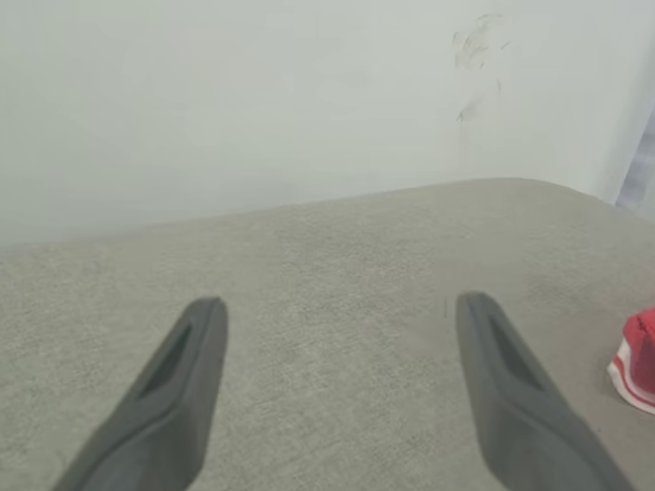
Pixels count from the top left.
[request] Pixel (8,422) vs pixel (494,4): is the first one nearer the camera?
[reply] Yes
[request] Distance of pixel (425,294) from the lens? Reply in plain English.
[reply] Relative to the camera, pixel (425,294) sits at a depth of 337 millimetres.
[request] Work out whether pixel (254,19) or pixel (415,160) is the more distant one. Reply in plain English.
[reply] From the camera's viewpoint, the farther of pixel (254,19) and pixel (415,160) is pixel (415,160).
